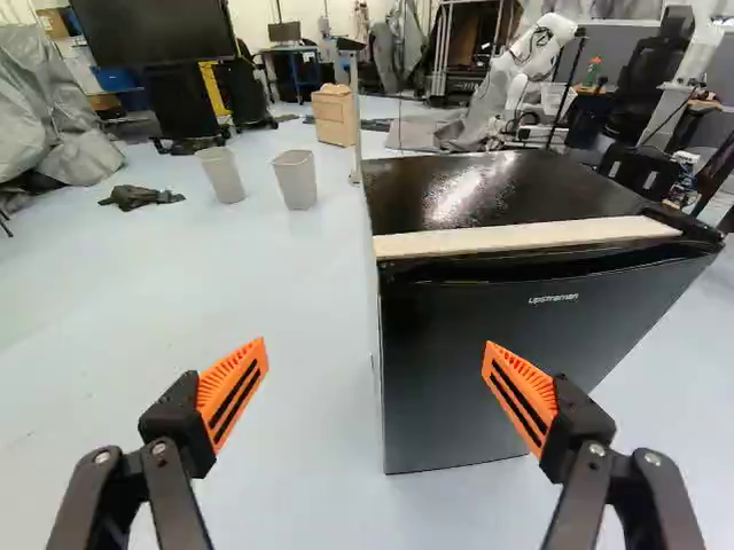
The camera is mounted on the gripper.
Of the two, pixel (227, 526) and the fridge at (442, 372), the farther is pixel (227, 526).
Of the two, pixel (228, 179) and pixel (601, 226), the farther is pixel (228, 179).
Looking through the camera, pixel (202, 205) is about 2.35 m away.
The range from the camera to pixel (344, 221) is 2.06 m.
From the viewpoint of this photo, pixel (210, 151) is 2.23 m away.
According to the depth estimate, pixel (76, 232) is 2.08 m from the camera.
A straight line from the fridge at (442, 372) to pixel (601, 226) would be 0.33 m long.
